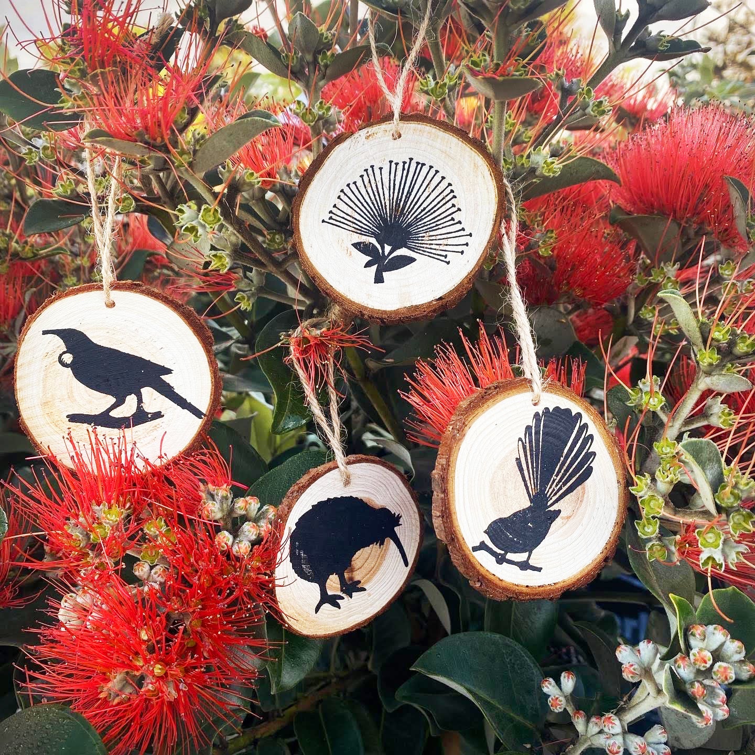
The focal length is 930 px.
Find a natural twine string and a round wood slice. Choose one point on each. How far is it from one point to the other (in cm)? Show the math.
Natural twine string: at (519, 303), depth: about 30.8 cm
Round wood slice: at (531, 499), depth: about 30.7 cm
Difference across the image: about 6.5 cm
Depth difference = 30.8 - 30.7 = 0.1 cm
Straight-line distance = sqrt(difference across the image^2 + depth difference^2) = sqrt(6.5^2 + 0.1^2) = 6.5 cm
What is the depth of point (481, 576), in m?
0.302
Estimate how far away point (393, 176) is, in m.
0.321
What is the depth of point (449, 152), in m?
0.319
